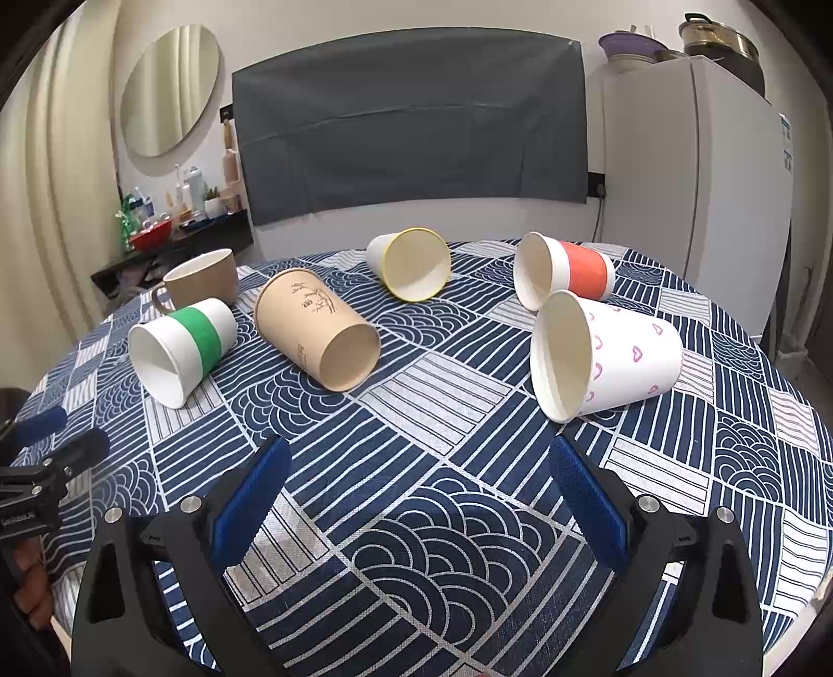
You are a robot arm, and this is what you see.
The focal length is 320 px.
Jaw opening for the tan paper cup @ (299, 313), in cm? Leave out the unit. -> 5.2
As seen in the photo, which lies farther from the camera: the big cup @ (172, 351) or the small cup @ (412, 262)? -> small cup
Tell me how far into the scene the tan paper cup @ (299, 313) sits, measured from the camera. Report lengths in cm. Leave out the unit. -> 20.1
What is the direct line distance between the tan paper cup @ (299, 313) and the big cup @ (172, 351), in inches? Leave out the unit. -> 4.0
